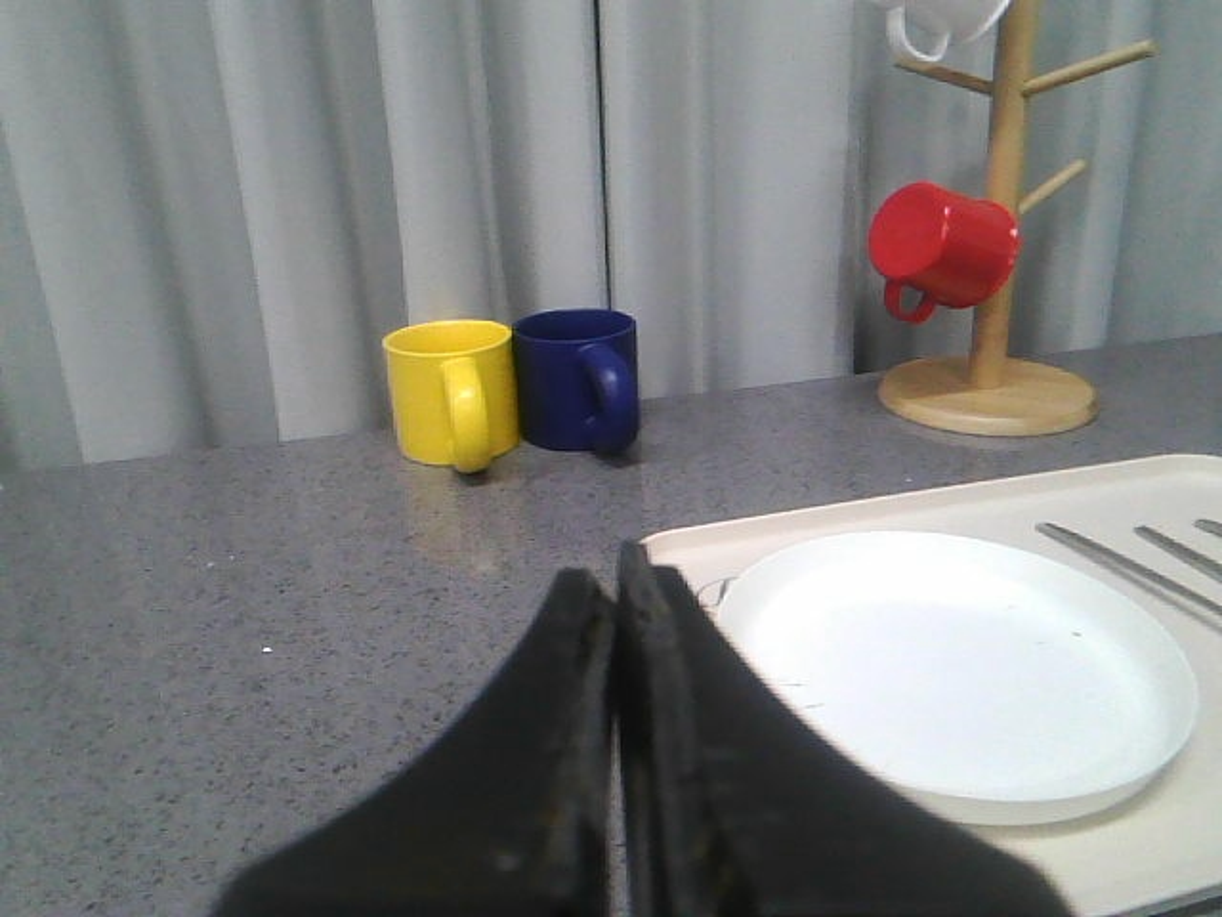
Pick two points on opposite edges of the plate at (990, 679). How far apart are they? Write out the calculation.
True span ≈ 18.1 cm
Opposite edges: (765, 559), (1155, 772)
Apparent span = √((1155 - 765)² + (772 - 559)²) = 444 px
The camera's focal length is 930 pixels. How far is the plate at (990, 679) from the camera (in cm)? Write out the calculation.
Distance from the camera = focal length × true span / apparent span = 930 × 18.1 / 444 = 37.9 cm
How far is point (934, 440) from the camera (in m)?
0.637
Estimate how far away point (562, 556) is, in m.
0.514
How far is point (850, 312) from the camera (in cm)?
75.7
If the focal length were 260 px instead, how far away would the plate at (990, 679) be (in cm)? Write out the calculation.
Distance from the camera = focal length × true span / apparent span = 260 × 18.1 / 444 = 10.6 cm
